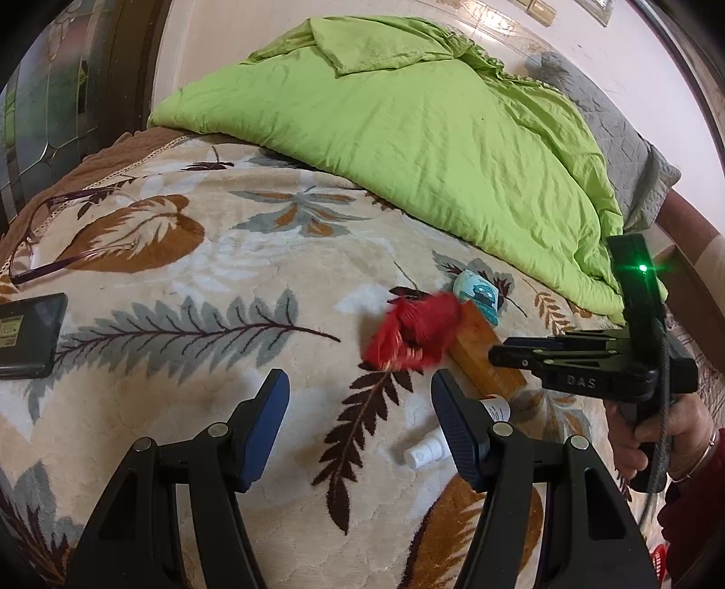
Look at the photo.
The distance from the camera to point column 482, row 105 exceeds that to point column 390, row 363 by 0.229 m.
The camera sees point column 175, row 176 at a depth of 0.257 m.
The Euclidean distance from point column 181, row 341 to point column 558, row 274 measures 0.565 m.
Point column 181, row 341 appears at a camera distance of 0.158 m.
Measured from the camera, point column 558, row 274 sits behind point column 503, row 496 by 0.380 m.
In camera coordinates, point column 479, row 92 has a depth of 0.426 m.
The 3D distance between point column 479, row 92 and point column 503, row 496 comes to 0.655 m.
